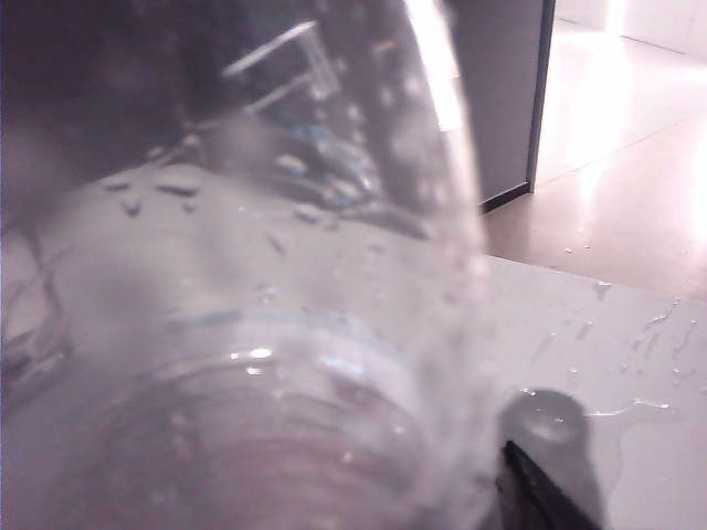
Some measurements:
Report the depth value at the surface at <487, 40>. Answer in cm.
Estimated at 195.6 cm.
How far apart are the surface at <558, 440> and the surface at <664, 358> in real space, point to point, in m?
Straight line: 0.083 m.
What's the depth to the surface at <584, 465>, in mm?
Maybe 204 mm.
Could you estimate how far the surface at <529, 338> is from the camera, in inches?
The surface at <529, 338> sits about 10.8 in away.
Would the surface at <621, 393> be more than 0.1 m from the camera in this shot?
Yes.
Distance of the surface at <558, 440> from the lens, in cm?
Roughly 21.5 cm from the viewpoint.
